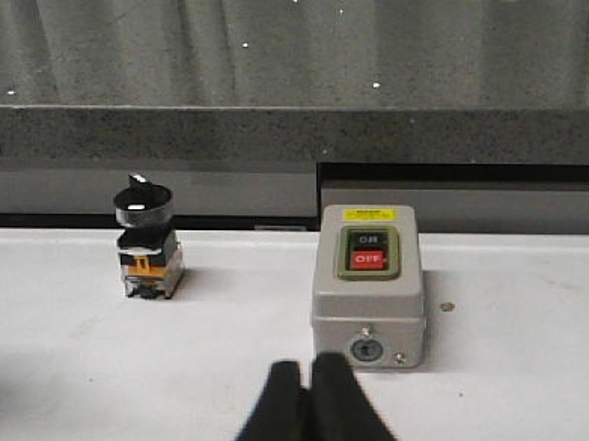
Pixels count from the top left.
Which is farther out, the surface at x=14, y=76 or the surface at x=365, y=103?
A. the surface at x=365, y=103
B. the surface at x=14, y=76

B

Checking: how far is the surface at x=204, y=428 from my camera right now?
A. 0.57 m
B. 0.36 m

B

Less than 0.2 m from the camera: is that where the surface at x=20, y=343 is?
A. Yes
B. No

B

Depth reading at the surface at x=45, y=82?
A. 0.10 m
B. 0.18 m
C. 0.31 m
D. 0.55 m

D

